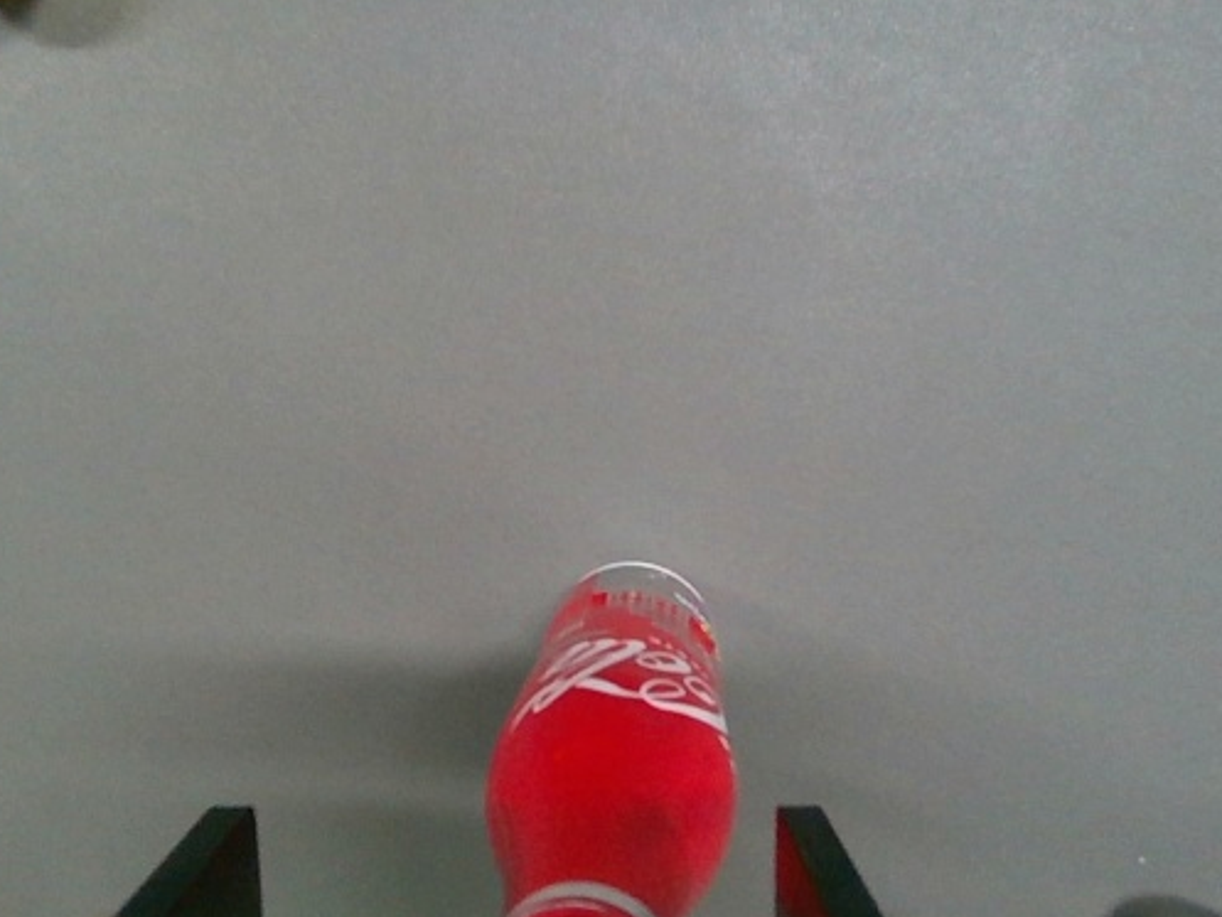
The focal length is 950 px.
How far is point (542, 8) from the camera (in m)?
0.274
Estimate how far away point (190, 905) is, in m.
0.120
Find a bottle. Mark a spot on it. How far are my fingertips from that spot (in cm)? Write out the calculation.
Where the fingertips would meet: at (504, 831), depth ≈ 15.5 cm
Bottle: at (613, 751), depth ≈ 16.0 cm
Ahead = object depth - fingertip depth = 16.0 - 15.5 = 0.5 cm
Right of the fingertips ≈ 1.8 cm
Down from the fingertips ≈ -1.2 cm
Total distance = sqrt(ahead^2 + right^2 + down^2) = sqrt(0.5^2 + 1.8^2 + (-1.2)^2) = 2.2 cm
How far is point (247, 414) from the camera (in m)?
0.300
